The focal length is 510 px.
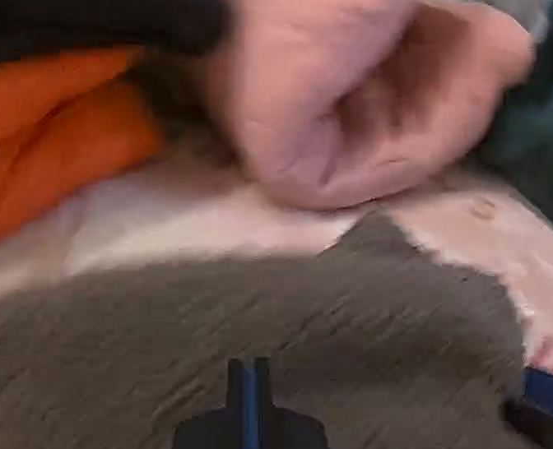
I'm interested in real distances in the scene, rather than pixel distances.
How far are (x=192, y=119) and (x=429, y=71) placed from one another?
0.167 metres

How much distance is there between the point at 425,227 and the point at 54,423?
0.256 m

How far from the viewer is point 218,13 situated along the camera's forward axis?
0.922ft

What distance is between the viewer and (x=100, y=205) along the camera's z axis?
291 mm

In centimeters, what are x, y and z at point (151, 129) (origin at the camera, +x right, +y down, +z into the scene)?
(-8.2, -6.3, 32.3)

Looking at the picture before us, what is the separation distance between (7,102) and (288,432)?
23.0cm

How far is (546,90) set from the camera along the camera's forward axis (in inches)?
11.84

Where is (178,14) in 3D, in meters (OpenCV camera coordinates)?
(-0.053, -0.117, 0.260)

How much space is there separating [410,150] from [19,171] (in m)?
0.234

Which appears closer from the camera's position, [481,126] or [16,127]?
[16,127]

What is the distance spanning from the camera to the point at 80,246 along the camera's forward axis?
0.882 ft

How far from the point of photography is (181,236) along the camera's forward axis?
0.288 metres

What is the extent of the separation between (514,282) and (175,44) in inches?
9.90

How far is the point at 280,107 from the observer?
272 mm

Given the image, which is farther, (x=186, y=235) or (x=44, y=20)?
(x=186, y=235)

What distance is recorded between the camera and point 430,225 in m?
0.312

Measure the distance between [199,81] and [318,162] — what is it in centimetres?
9.3

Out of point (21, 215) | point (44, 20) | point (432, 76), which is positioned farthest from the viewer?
point (432, 76)

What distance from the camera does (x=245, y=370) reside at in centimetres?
11.4

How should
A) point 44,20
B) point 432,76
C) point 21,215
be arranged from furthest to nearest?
point 432,76
point 21,215
point 44,20

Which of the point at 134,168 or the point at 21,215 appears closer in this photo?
the point at 21,215

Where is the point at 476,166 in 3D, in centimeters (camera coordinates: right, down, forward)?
(15.2, -4.5, 36.1)

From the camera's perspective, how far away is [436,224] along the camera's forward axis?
31.4cm
